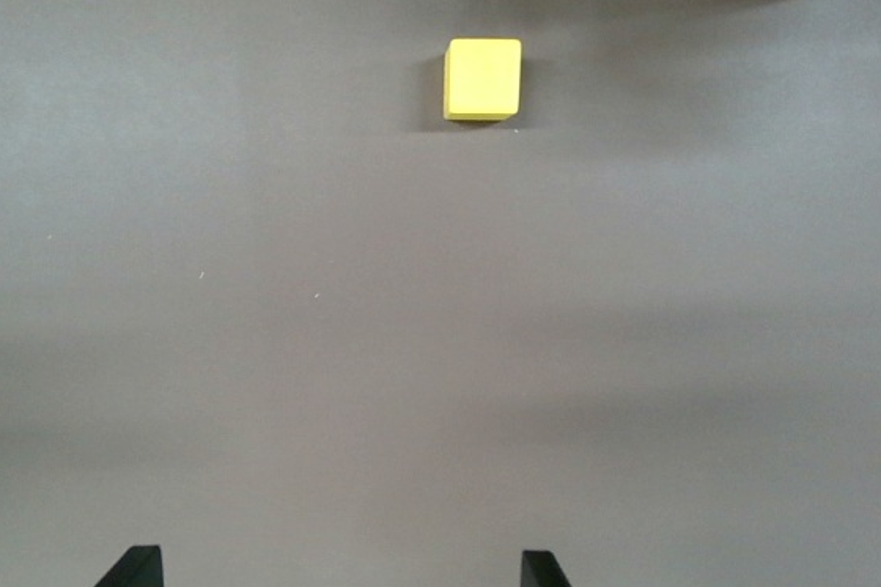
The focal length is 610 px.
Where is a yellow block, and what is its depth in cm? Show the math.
Location: (483, 65)
Edges: (482, 38), (482, 120)
Apparent size = 120 - 38 = 82 px
True size ≈ 5.4 cm
Distance from the camera = focal length × true size / apparent size = 610 × 5.4 / 82 = 40.2 cm
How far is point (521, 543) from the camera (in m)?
0.568
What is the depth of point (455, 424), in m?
0.541
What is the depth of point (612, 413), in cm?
53.7
